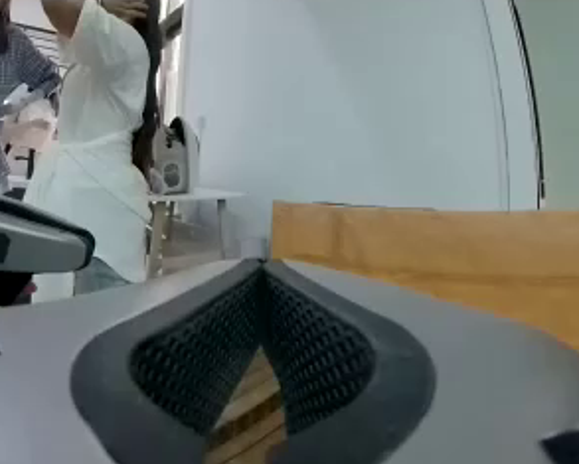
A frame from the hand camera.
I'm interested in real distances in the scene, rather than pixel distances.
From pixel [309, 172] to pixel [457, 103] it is 75 cm.
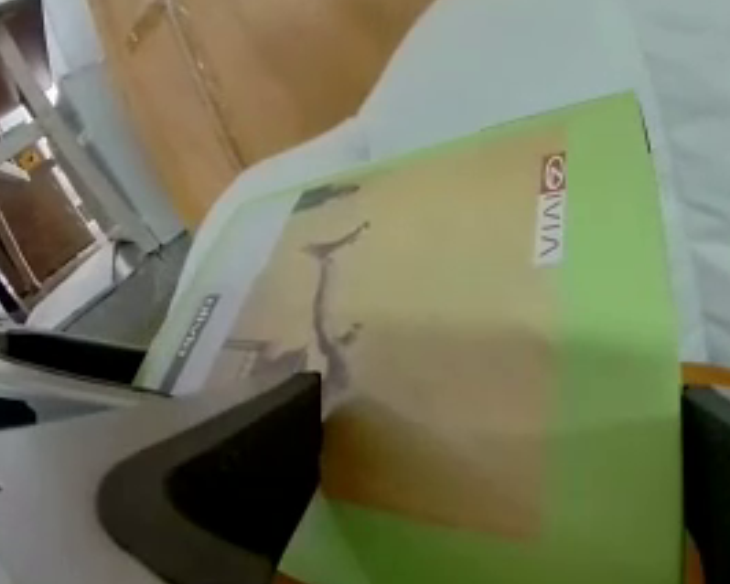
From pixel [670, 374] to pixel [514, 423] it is 4 cm.
